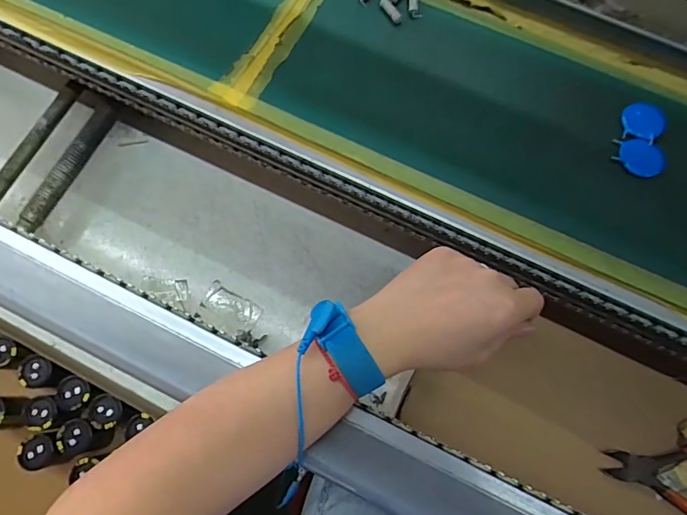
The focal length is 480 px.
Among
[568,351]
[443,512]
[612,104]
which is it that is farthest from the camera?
[568,351]

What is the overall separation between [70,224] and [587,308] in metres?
0.470

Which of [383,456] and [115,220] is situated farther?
[115,220]

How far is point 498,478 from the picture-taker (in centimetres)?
30.8

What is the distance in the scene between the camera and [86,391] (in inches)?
19.45

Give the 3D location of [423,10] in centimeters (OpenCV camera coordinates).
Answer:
(6.9, -21.1, 41.0)

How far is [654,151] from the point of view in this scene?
37.2 cm

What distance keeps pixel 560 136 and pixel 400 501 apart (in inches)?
12.55

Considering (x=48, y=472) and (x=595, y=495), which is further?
(x=48, y=472)

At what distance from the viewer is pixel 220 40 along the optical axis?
411 mm

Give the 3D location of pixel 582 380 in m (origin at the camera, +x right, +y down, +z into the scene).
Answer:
(0.216, 0.111, 0.432)

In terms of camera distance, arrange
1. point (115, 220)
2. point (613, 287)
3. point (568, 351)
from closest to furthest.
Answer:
point (613, 287) < point (568, 351) < point (115, 220)

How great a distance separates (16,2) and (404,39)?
31.9cm

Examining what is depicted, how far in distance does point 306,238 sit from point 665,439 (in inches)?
14.54

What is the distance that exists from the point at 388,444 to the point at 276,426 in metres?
0.082

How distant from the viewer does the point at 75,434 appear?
19.00 inches

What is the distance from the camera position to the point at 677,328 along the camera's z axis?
337mm

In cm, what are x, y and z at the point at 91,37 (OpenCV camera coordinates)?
(-19.9, -17.4, 37.9)

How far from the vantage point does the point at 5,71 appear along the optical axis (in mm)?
518

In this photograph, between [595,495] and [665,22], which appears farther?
[665,22]

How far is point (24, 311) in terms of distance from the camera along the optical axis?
0.327 meters

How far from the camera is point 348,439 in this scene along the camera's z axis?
1.005ft

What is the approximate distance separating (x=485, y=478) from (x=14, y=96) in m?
0.579
